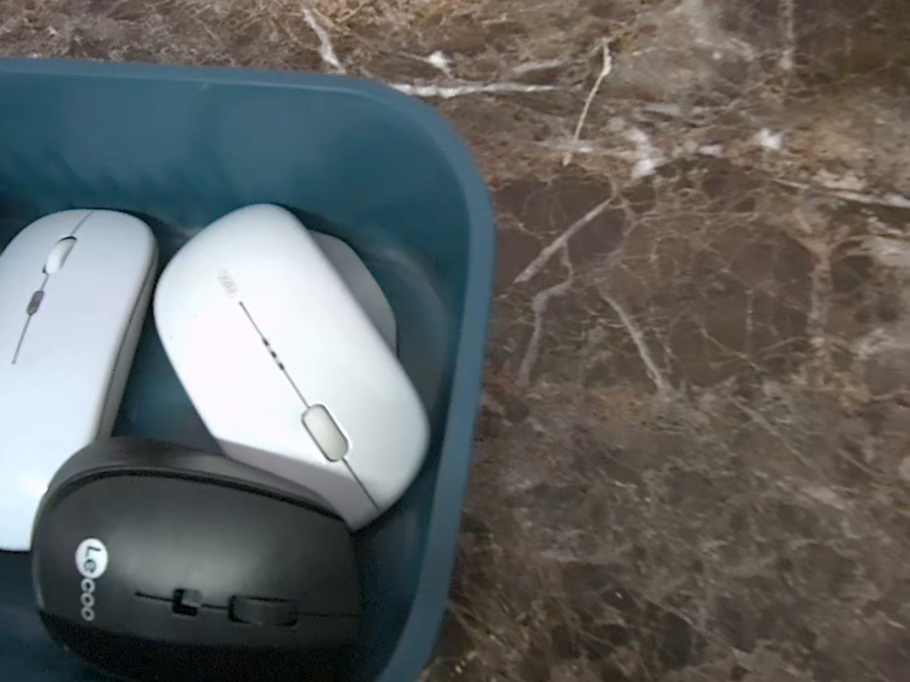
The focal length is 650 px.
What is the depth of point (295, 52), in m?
0.268
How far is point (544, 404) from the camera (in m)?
0.208
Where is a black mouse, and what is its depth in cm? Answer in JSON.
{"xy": [202, 580], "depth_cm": 16.4}
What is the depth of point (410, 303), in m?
0.221
